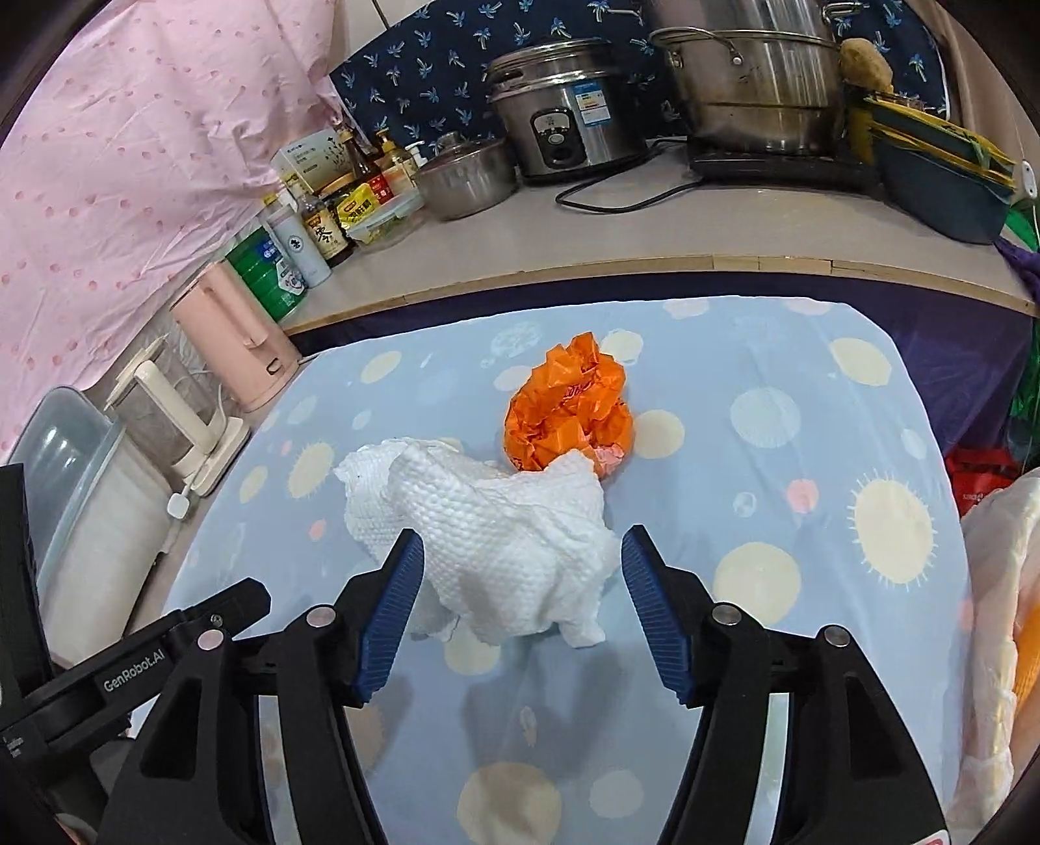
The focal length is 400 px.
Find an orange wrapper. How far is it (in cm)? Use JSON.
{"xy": [566, 416], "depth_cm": 21.9}
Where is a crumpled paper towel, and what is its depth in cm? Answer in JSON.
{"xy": [501, 540], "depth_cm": 15.4}
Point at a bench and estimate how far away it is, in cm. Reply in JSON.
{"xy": [779, 455], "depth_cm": 19.8}
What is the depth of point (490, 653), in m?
0.187
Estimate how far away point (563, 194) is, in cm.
52.2
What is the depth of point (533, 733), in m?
0.153
